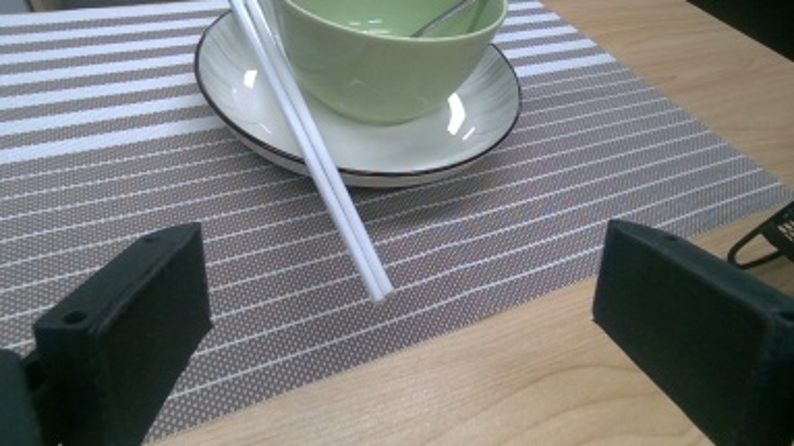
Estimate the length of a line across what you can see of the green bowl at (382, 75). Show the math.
Real size ≈ 9.4 cm
Opposite edges: (285, 45), (484, 45)
Size in the image = 484 - 285 = 199 px
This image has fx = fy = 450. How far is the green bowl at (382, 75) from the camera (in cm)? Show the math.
Distance from the camera = focal length × real size / size in the image = 450 × 9.4 / 199 = 21.3 cm
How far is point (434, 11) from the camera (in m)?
0.27
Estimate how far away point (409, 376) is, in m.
0.17
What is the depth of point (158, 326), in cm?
7.4
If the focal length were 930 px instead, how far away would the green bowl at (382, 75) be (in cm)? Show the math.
Distance from the camera = focal length × real size / size in the image = 930 × 9.4 / 199 = 43.9 cm
